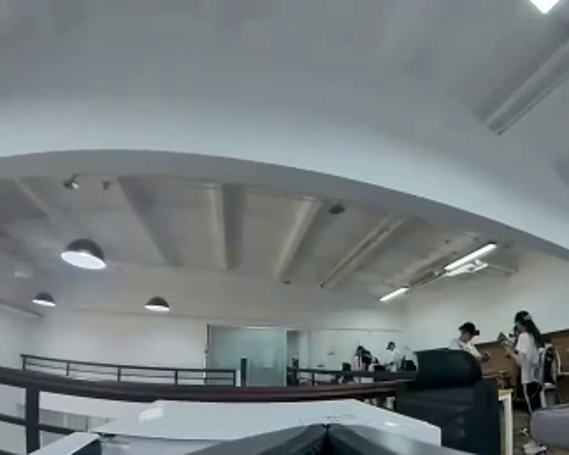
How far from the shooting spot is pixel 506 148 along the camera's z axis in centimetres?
232.3

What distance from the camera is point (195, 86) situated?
1681mm

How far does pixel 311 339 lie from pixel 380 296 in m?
1.66

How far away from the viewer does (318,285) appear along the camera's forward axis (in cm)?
538.1

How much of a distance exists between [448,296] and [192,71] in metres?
5.22

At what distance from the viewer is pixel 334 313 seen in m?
5.06

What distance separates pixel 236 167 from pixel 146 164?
48.9 centimetres

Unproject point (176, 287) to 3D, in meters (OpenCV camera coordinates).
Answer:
(-2.065, 1.055, 4.842)

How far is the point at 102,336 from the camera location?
13.533ft

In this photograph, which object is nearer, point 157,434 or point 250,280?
point 157,434

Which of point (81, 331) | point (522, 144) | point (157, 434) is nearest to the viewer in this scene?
point (157, 434)

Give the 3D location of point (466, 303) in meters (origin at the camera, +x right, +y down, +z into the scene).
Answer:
(3.438, 1.293, 4.140)

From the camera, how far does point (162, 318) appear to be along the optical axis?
14.783ft

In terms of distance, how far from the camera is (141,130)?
143.3cm

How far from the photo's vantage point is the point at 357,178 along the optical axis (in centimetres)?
155.8

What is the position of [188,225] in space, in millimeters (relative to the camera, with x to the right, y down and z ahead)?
(-1532, -61, 4284)

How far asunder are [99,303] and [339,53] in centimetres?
527.2

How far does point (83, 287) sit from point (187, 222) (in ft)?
8.40

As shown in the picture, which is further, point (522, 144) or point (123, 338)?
point (123, 338)

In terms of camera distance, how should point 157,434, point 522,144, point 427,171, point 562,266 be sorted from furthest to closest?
point 562,266 → point 522,144 → point 427,171 → point 157,434

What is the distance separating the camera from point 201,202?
3.89m

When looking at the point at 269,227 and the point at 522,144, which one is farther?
the point at 269,227

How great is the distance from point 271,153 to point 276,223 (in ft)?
9.31
